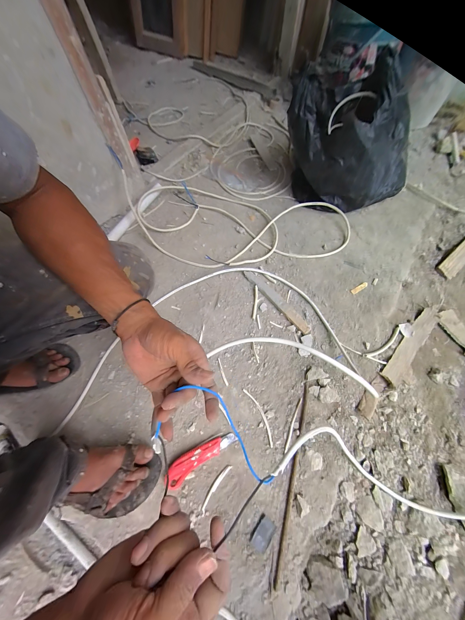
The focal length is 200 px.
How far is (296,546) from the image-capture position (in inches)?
15.23

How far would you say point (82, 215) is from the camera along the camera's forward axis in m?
0.288

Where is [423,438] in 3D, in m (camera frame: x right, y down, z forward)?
(0.436, 0.292, 0.465)

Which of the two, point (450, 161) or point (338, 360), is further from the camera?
point (450, 161)

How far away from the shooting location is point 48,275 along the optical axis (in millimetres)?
299

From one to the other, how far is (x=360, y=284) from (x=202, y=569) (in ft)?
2.261

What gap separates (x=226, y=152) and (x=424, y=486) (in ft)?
4.190

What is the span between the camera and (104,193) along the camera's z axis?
651 millimetres

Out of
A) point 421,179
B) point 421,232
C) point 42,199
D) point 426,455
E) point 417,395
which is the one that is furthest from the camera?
point 421,179

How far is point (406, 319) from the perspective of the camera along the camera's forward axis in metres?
0.595

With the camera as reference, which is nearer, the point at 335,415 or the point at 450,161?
the point at 335,415

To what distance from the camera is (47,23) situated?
1.315 ft

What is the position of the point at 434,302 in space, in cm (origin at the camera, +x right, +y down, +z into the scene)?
(60.7, -2.2, 61.2)

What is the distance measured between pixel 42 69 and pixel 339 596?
117.7cm

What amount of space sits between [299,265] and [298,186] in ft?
1.113

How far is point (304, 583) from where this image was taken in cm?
38.9

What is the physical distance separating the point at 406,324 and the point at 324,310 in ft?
0.779

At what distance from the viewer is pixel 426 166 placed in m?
0.917

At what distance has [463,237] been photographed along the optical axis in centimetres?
73.8

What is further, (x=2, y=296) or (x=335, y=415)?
(x=335, y=415)

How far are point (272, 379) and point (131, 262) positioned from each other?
1.361 feet

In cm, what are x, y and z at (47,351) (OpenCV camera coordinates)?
(-47.6, 10.6, 52.4)

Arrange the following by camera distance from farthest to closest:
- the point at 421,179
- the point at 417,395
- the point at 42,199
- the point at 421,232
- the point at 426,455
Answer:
the point at 421,179 → the point at 421,232 → the point at 417,395 → the point at 426,455 → the point at 42,199
